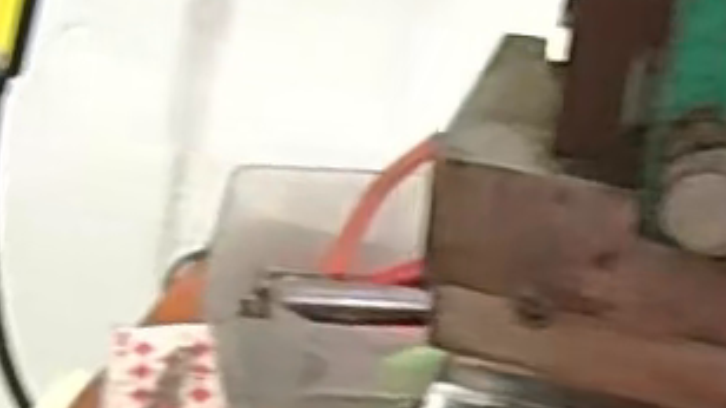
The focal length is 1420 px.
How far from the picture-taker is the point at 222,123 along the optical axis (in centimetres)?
73.3

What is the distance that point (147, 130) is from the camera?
0.804 metres

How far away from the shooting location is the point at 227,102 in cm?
72.8

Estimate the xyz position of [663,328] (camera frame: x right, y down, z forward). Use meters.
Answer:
(0.069, 0.029, 0.333)

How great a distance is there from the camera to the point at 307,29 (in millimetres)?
703

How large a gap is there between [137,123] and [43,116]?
5.5 cm

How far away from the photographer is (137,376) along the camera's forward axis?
2.031 feet

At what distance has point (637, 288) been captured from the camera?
12.95 inches

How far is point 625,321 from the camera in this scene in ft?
1.096

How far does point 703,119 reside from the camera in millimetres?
244

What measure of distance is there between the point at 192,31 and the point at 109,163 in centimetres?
13.5

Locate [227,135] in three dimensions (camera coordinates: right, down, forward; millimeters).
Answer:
(-71, -36, 735)

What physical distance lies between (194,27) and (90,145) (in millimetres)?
136

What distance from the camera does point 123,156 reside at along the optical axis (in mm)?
818

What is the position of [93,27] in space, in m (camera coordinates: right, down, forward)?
(-0.150, -0.098, 0.781)
